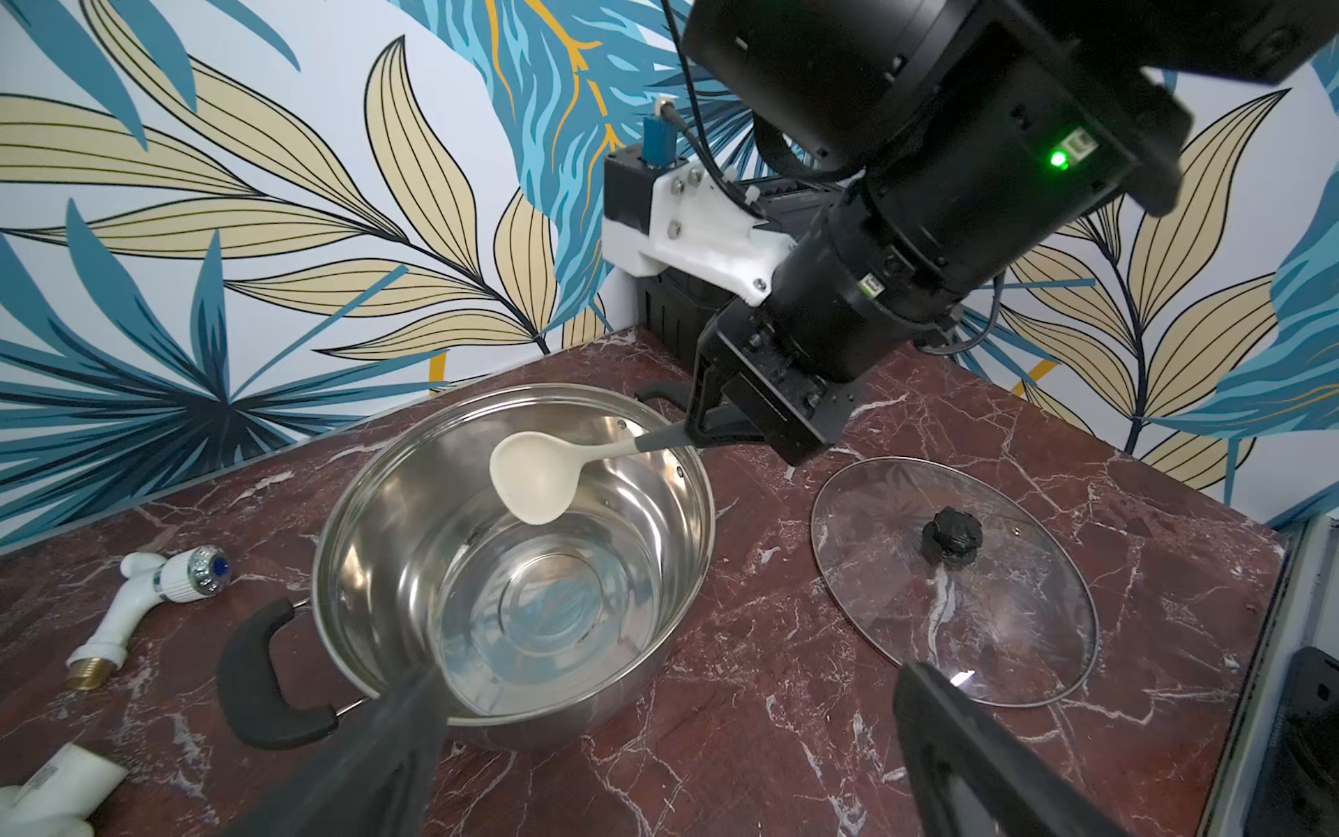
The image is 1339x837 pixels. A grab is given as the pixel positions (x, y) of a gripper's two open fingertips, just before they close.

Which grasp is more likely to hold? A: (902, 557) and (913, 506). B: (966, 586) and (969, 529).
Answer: B

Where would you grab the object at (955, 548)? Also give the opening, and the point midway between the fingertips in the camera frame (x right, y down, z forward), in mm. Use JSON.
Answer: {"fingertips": [[911, 523], [982, 571]], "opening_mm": 66, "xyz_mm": [258, 113, 436]}

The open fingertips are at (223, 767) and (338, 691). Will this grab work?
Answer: Yes

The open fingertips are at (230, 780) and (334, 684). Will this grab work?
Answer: Yes

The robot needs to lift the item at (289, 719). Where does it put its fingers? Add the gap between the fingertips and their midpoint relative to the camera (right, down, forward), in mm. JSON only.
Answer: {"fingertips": [[227, 743], [319, 678]], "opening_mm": 43, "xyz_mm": [-210, 147, 250]}

